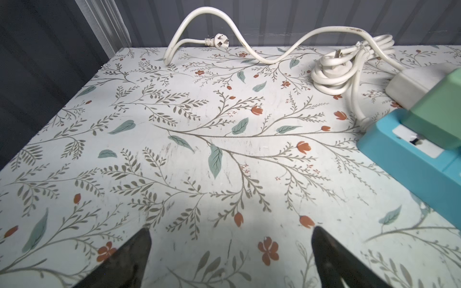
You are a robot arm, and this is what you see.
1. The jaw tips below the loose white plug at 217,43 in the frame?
Yes.
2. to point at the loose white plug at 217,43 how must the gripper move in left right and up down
Lining up the fingers on the loose white plug at 217,43 means moving them 23 mm left and 113 mm up.
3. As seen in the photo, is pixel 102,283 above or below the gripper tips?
In the photo, pixel 102,283 is below the gripper tips.
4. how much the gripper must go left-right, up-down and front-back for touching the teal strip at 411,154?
My fingers reach the teal strip at 411,154 once I move 156 mm right, 18 mm up and 56 mm forward.
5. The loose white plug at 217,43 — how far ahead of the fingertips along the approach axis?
Counting only the direction the gripper points, the loose white plug at 217,43 is ahead of the jaw tips by 334 mm.
